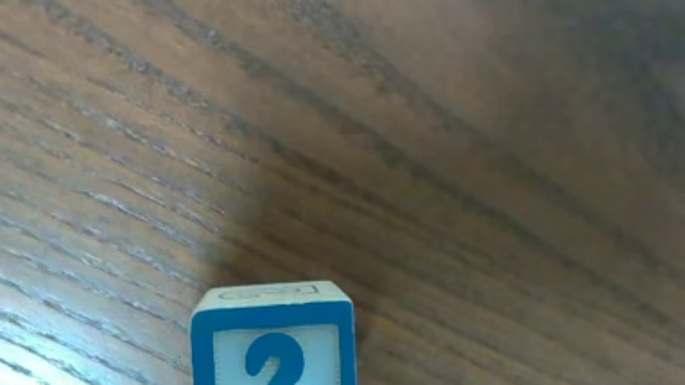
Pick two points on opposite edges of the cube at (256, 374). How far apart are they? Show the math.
Real size ≈ 2.9 cm
Edge pixels: (194, 378), (355, 369)
Size in the image = √((355 − 194)² + (378 − 369)²) = 161 px
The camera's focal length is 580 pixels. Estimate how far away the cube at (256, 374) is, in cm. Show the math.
Depth = focal length × real size ÷ size in the image = 580 × 2.9 ÷ 161 = 10.4 cm
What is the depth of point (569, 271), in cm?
13.9
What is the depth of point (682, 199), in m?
0.140
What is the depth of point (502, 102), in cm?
13.8
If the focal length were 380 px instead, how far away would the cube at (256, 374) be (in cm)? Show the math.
Depth = focal length × real size ÷ size in the image = 380 × 2.9 ÷ 161 = 6.8 cm
